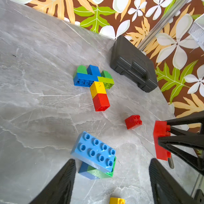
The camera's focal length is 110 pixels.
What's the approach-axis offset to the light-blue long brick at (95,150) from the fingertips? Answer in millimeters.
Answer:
Something like 58 mm.
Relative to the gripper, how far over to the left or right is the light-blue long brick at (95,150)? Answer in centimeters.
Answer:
Maybe 2.5 cm left.
